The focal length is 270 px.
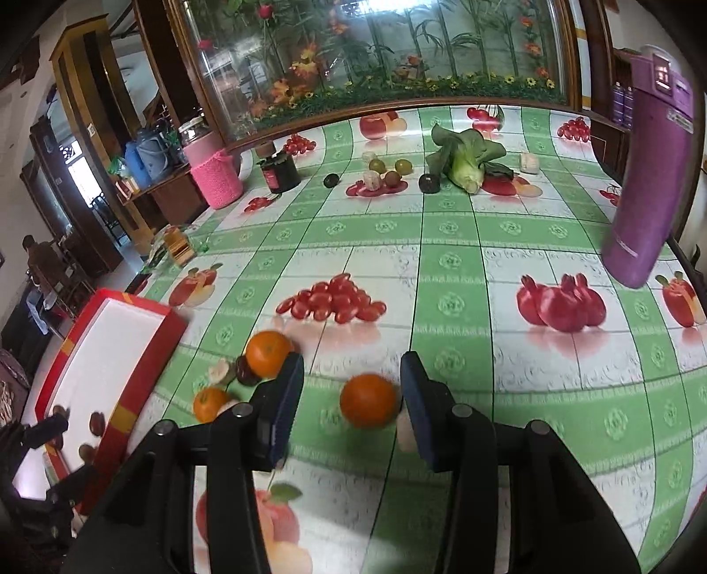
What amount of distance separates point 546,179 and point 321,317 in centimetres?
36.4

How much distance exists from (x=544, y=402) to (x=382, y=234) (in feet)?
0.71

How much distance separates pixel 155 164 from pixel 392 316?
166.6cm

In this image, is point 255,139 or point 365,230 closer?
point 365,230

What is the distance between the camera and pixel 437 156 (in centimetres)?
31.2

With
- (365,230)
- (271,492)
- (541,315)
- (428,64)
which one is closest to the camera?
(271,492)

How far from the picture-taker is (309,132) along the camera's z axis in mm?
488

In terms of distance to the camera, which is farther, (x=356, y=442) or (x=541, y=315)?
(x=541, y=315)

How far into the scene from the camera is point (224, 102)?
107.1cm

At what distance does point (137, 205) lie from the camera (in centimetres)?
149.9

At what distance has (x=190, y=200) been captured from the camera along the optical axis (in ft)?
4.27

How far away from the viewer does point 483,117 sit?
364 millimetres

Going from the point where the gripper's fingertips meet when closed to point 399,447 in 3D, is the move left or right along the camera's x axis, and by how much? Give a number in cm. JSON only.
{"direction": "right", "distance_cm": 2.7}

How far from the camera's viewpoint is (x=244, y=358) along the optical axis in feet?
0.62

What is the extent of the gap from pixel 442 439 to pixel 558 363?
13.3cm

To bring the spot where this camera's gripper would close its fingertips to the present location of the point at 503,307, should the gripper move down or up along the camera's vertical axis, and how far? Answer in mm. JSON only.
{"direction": "up", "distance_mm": 24}

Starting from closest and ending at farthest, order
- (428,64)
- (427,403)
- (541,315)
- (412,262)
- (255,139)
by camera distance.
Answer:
(427,403), (541,315), (412,262), (428,64), (255,139)

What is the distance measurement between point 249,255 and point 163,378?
17.5 cm

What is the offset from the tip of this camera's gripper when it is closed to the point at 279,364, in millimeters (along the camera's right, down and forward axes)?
(-49, 13, 44)

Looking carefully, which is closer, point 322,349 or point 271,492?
point 271,492

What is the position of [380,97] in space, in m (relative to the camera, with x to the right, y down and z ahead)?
(0.133, -0.858, 0.980)

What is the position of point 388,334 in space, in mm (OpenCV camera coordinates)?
(27, 31, 192)

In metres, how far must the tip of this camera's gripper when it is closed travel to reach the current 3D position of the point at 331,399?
0.05

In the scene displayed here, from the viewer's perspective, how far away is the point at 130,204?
1.47m

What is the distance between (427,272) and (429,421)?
16.5 cm

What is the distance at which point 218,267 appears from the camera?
12.38 inches

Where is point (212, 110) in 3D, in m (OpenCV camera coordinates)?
(-0.720, -0.940, 1.048)
